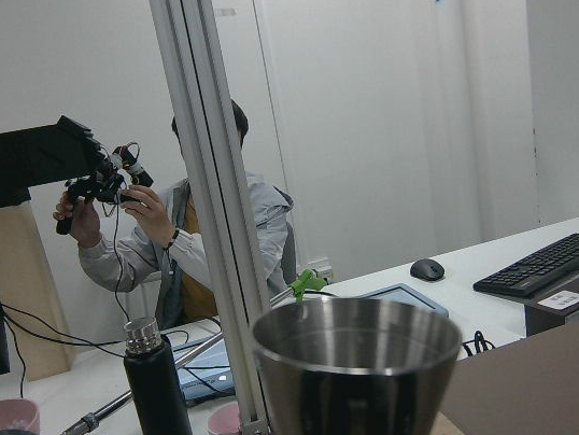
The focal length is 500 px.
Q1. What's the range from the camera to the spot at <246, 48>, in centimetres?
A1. 239.9 cm.

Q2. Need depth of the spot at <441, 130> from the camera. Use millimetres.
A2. 2585 mm.

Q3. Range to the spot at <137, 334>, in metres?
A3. 0.725 m.

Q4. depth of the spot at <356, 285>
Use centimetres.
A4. 131.0 cm.

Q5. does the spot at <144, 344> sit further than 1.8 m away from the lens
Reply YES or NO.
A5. NO.

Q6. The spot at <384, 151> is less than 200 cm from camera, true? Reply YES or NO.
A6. NO.

